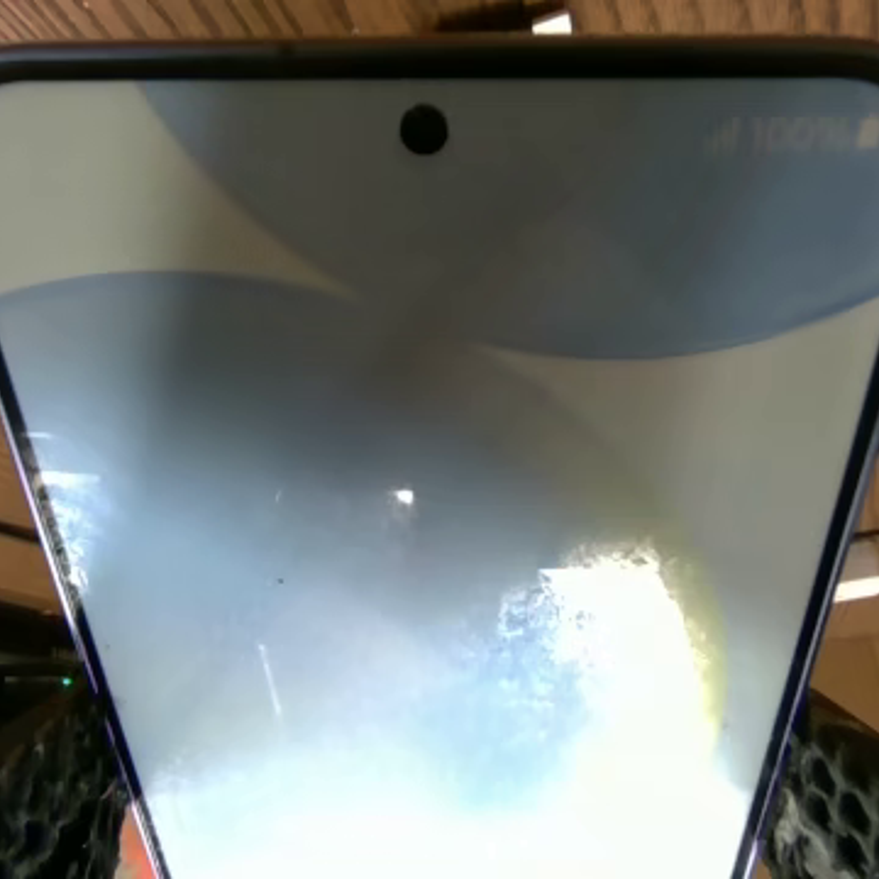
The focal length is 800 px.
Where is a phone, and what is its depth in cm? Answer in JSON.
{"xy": [440, 306], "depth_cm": 6.2}
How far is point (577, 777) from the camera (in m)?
0.087
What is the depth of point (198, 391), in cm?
6.7
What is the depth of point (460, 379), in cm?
6.5
